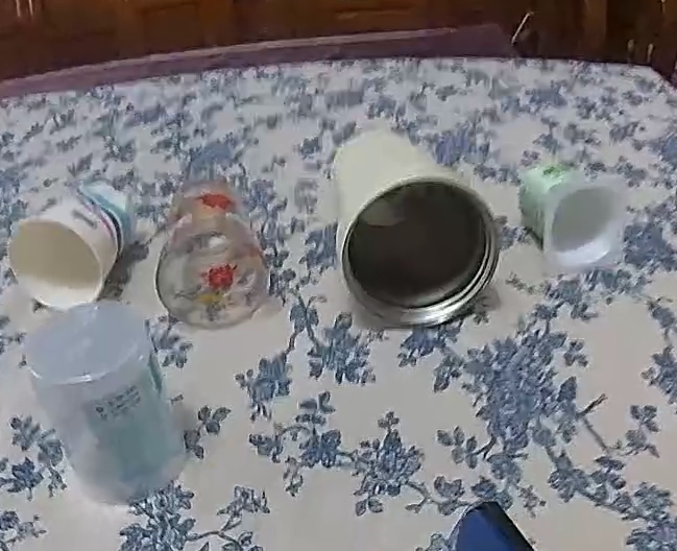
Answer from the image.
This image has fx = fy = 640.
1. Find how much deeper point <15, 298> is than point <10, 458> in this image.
12.5cm
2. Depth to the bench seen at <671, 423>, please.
30.3cm
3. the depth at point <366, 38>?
134.4cm
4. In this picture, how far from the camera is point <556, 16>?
100.3cm
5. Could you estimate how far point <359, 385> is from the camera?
33.9cm
